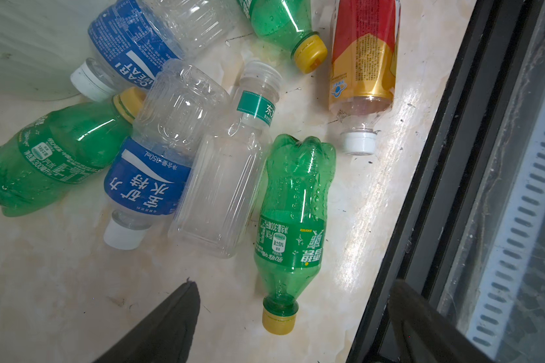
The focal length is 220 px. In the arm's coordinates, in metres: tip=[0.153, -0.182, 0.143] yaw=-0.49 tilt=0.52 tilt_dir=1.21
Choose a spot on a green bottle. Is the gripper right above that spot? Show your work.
Green bottle: at (293, 201)
Where the gripper would land: (296, 245)
Error right in the picture ≈ -0.002 m
Error up in the picture ≈ 0.032 m
Picture right, in the arm's axes = (cos(yaw), sin(yaw)) = (cos(-0.49), sin(-0.49)) = (0.882, -0.471)
Picture up, in the arm's axes = (-sin(yaw), cos(yaw)) = (0.471, 0.882)
Move = error right · picture right + error up · picture up = -0.002 · (0.882, -0.471) + 0.032 · (0.471, 0.882) = (0.013, 0.029) m
New position = tip + move = (0.153, -0.182) + (0.013, 0.029) = (0.166, -0.153) m
Length of the move = √(0.013² + 0.029²) = 0.032 m
Lined up (within 0.02 m)? 0.032 ≥ 0.02, so no
